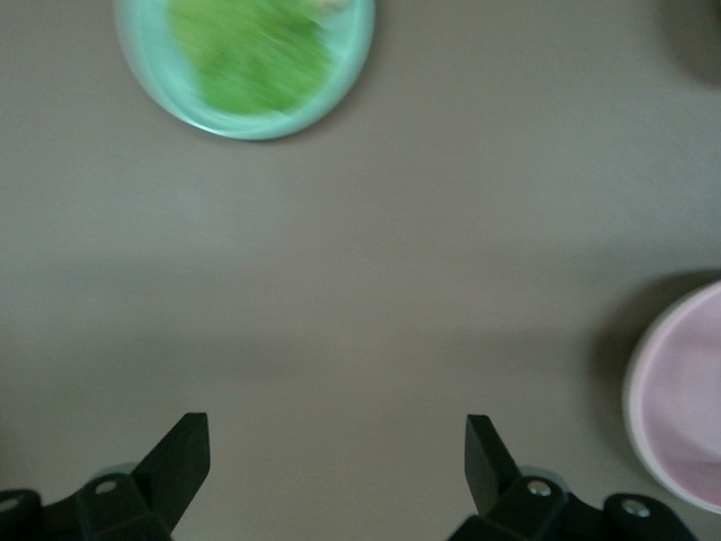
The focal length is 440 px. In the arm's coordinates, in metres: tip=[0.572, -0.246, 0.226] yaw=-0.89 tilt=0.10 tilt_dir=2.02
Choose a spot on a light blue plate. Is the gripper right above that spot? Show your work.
Light blue plate: pixel (161, 68)
Going straight down, the gripper lands at: (375, 331)
Error right in the picture ≈ -0.167 m
Error up in the picture ≈ 0.220 m
Picture right, in the arm's axes = (cos(yaw), sin(yaw)) = (cos(-0.89), sin(-0.89)) = (0.629, -0.777)
Picture up, in the arm's axes = (-sin(yaw), cos(yaw)) = (0.777, 0.629)
Move = error right × picture right + error up × picture up = -0.167 × (0.629, -0.777) + 0.220 × (0.777, 0.629) = (0.066, 0.268) m
Goal = tip + move = (0.572, -0.246) + (0.066, 0.268) = (0.638, 0.022) m
Distance to move = √(0.066² + 0.268²) = 0.276 m
Lined up (within 0.02 m)? 0.276 ≥ 0.02, so no
